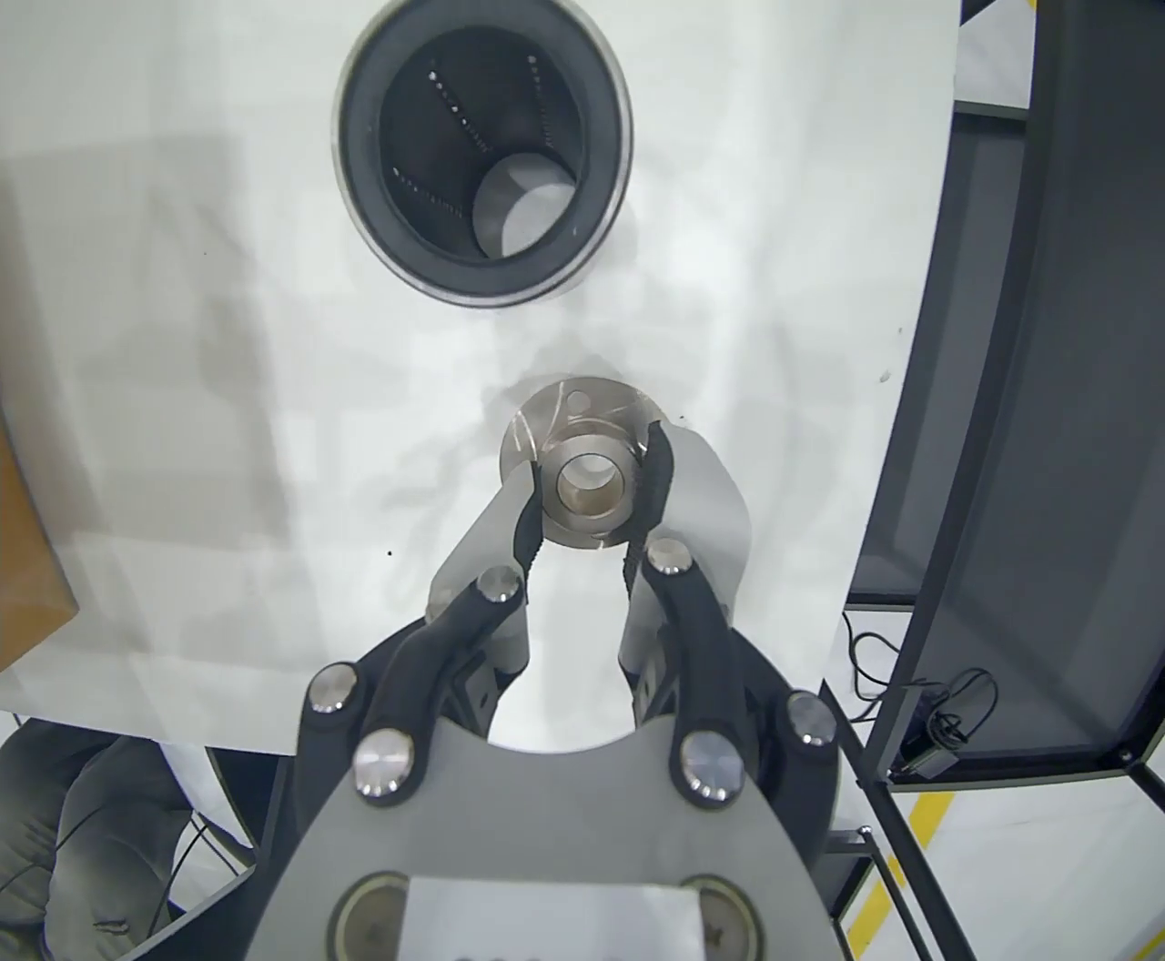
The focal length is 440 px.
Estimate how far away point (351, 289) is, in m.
0.144
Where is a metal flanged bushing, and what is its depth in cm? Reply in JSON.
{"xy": [483, 125], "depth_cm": 10.1}
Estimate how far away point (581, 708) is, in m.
0.213
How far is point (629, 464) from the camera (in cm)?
11.9
